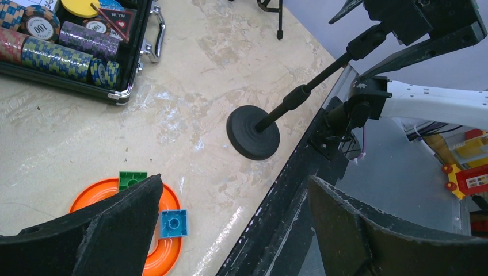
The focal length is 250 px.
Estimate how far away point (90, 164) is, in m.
0.31
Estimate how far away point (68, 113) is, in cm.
32.3
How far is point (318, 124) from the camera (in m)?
0.57
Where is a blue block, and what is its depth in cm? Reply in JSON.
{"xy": [172, 223], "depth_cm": 30.3}
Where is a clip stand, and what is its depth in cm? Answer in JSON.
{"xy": [253, 132], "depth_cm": 44.9}
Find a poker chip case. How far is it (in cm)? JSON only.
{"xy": [69, 52], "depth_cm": 30.9}
